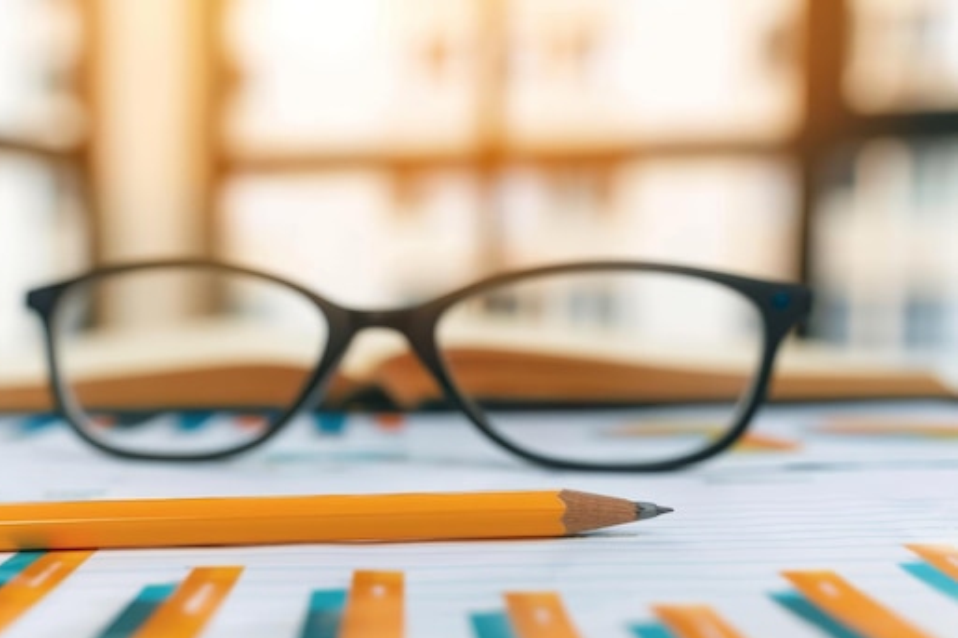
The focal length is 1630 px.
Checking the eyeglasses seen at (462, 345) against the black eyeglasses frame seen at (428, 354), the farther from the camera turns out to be the eyeglasses.
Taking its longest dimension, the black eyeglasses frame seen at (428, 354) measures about 12 cm.
